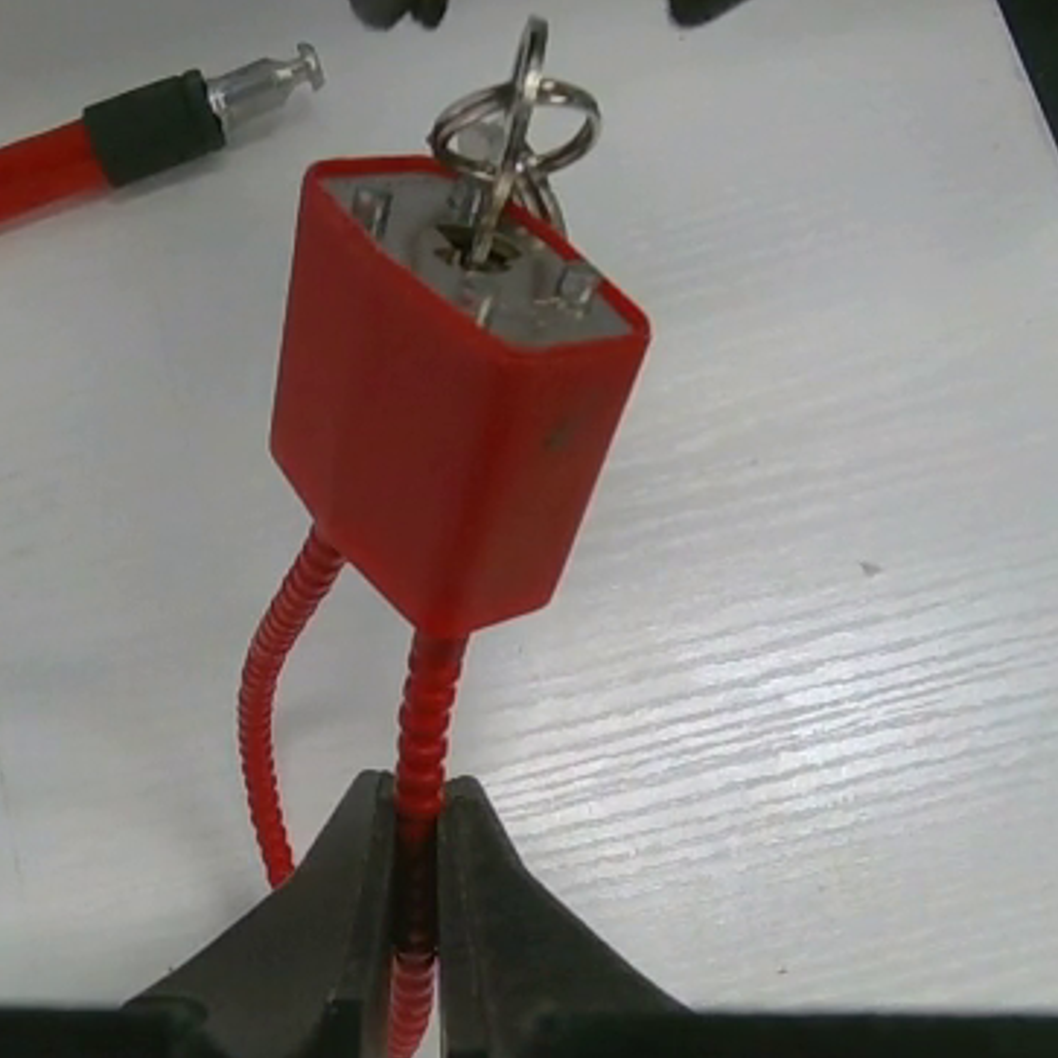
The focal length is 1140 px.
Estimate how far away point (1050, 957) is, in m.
0.20
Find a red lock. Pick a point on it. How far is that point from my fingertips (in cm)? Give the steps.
Where the fingertips would meet: at (413, 795), depth ~ 14.9 cm
Red lock: at (456, 383), depth ~ 8.9 cm
Forward = object depth - fingertip depth = 8.9 - 14.9 = -6.0 cm
Right of the fingertips ~ 0.5 cm
Down from the fingertips ~ -4.0 cm
Distance = sqrt(forward**2 + right**2 + down**2) = sqrt((-6.0)**2 + 0.5**2 + (-4.0)**2) = 7.2 cm
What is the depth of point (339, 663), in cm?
21.7
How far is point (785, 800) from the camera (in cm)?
21.1
